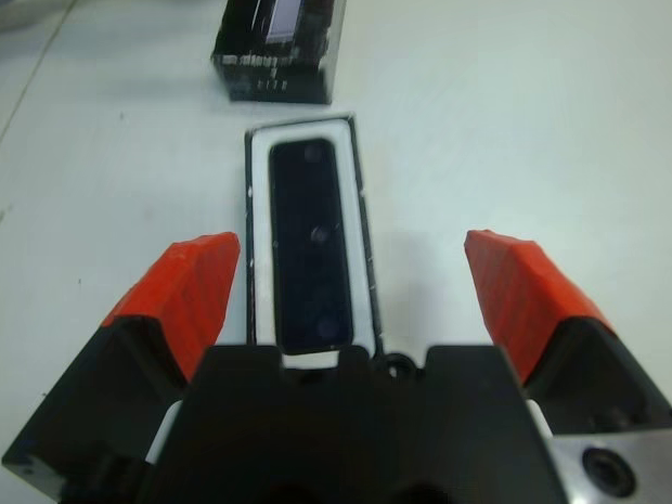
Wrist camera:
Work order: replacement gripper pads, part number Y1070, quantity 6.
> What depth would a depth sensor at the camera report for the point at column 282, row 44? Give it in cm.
15.0cm.
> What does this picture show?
A gripper with orange-red finger pads is positioned over a white surface, around a white-bordered rectangular object with a dark centre, with a black box behind it.
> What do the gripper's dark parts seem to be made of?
Apparently plastic
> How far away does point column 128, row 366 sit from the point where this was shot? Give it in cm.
7.0cm.
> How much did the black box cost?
The photo can't tell
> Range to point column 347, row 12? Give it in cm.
19.0cm.
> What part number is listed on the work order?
Y1070
